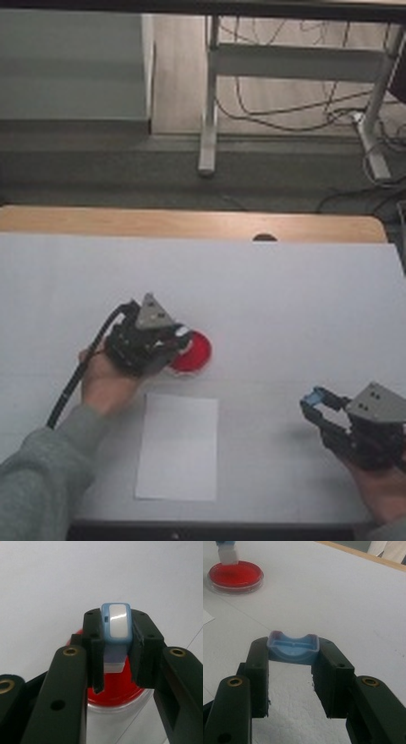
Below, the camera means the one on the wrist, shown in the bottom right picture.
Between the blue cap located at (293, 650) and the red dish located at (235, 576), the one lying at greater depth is the red dish.
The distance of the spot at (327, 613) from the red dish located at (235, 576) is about 13.9 centimeters.
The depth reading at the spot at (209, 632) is 18.4 centimeters.
